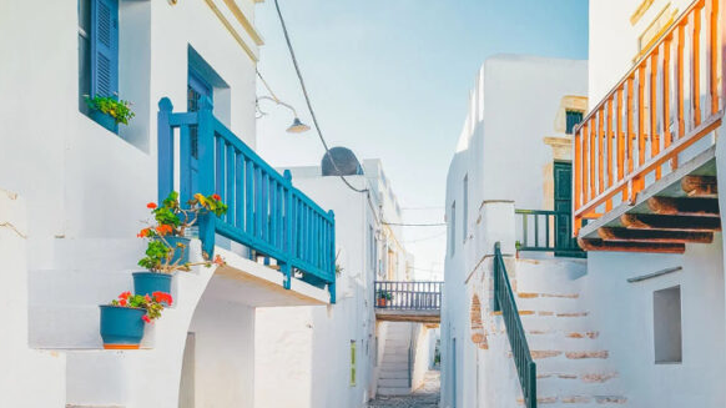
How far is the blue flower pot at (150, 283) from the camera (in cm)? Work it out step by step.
Endpoints: (132, 284), (171, 282)
True span ≈ 19.5 cm
Span in the image = √((171 − 132)² + (284 − 282)²) = 39 px
Focal length ≈ 640 px
Depth = focal length × true span / span in the image = 640 × 19.5 / 39 = 320.0 cm
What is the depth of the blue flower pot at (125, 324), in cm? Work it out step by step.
Endpoints: (99, 324), (146, 324)
True span ≈ 21.7 cm
Span in the image = 146 − 99 = 47 px
Depth = focal length × true span / span in the image = 640 × 21.7 / 47 = 295.5 cm
